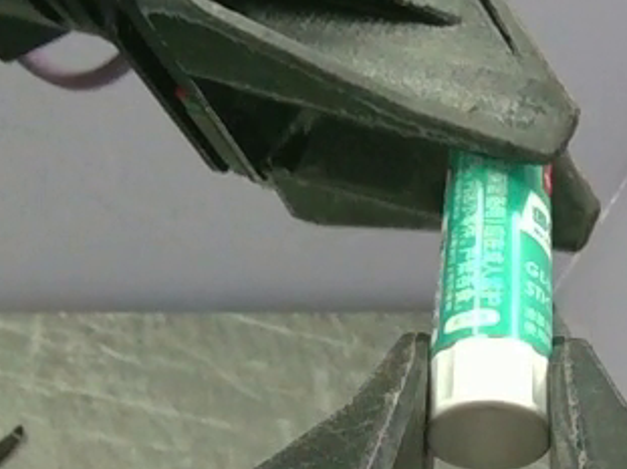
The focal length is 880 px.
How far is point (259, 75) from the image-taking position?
17.1 cm

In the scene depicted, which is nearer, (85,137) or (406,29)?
(406,29)

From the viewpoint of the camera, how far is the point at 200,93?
0.192 m

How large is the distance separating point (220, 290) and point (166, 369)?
105 millimetres

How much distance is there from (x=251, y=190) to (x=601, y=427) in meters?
0.703

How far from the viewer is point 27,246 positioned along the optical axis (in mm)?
781

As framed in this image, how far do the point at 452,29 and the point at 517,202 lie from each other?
39 millimetres

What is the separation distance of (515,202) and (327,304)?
0.753m

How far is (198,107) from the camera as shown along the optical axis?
0.198m

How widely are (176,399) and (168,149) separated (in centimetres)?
20.1

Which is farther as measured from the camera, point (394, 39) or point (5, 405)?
point (5, 405)

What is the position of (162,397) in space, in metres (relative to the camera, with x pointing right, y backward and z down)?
(-0.115, -0.750, 0.131)

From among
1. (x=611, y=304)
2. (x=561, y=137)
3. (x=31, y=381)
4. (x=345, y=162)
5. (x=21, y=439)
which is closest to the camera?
(x=561, y=137)

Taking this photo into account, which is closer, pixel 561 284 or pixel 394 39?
pixel 394 39

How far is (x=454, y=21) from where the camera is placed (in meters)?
0.164

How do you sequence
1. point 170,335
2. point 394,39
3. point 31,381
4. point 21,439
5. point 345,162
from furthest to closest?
point 170,335 > point 31,381 > point 21,439 > point 345,162 > point 394,39

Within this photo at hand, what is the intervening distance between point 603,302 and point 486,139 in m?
0.816

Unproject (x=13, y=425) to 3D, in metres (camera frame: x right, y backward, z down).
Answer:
(-0.210, -0.702, 0.139)

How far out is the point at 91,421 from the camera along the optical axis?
0.717m

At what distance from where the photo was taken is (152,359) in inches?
30.70

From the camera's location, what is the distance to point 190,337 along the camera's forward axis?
80.9cm

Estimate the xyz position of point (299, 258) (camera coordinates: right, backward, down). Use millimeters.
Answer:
(-9, -850, 23)

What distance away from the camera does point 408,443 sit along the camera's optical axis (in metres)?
0.102
